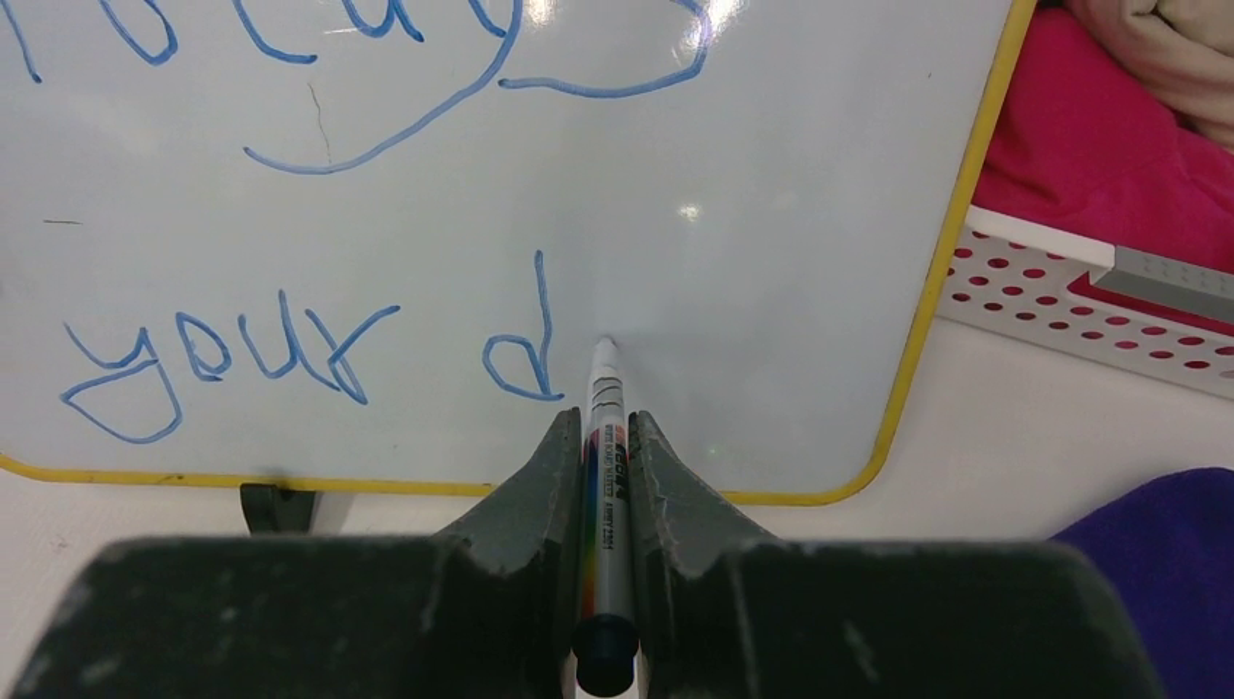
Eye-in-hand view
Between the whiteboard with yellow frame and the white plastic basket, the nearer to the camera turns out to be the whiteboard with yellow frame.
